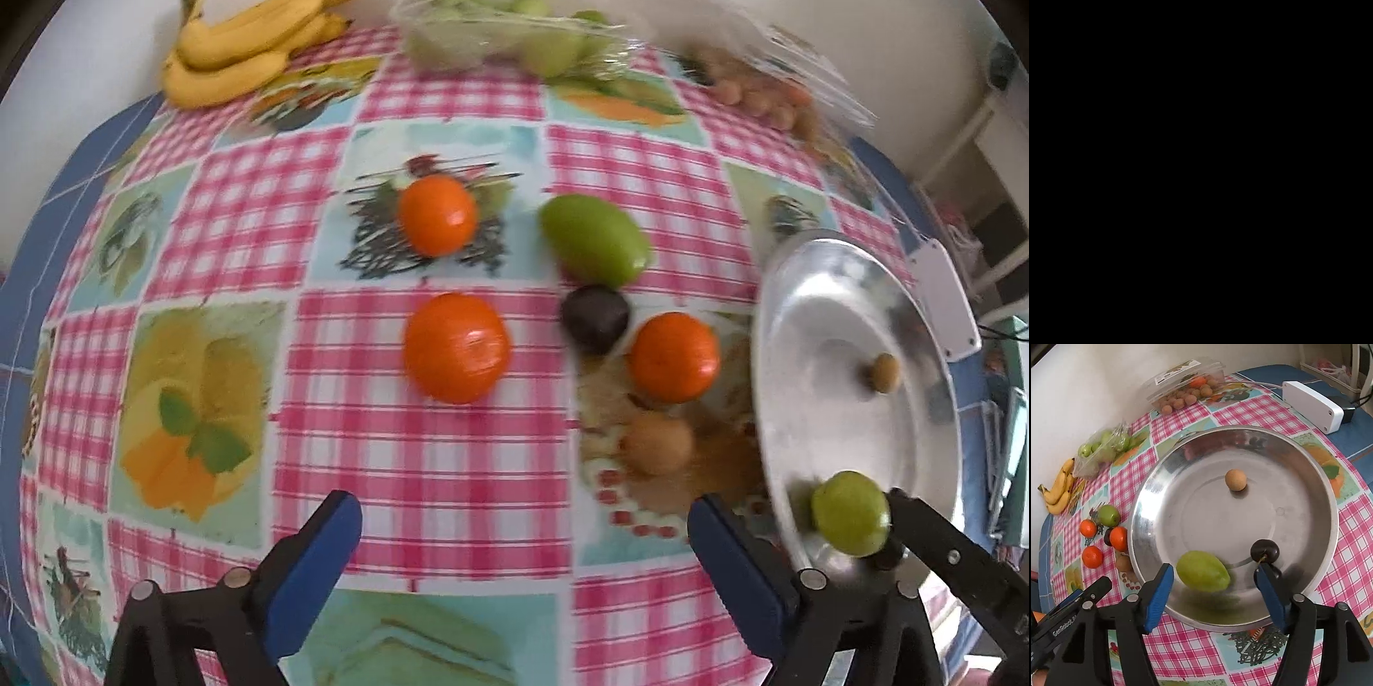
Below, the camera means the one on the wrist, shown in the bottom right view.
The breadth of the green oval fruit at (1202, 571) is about 5 centimeters.
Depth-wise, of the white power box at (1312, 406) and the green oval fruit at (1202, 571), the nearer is the green oval fruit.
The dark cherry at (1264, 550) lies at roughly 14 centimeters from the camera.
